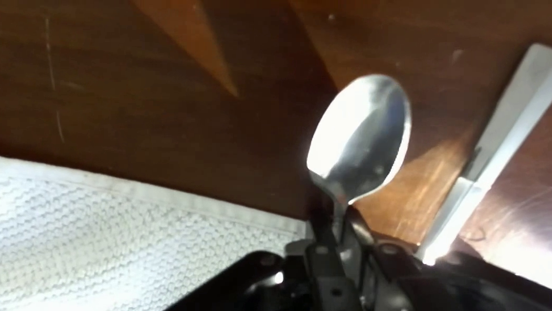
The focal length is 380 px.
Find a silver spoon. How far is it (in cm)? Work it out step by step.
Position in the image: (362, 136)
Endpoints: (319, 122), (389, 181)
Apparent size = √((389 − 319)² + (181 − 122)²) = 92 px
True size ≈ 3.4 cm
Distance = focal length × true size ÷ apparent size = 380 × 3.4 ÷ 92 = 14.0 cm
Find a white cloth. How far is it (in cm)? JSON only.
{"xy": [99, 252], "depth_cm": 18.3}
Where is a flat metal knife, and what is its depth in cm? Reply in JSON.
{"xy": [520, 113], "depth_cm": 13.9}
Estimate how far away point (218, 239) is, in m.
0.18
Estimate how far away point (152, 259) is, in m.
0.18
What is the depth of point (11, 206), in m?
0.17
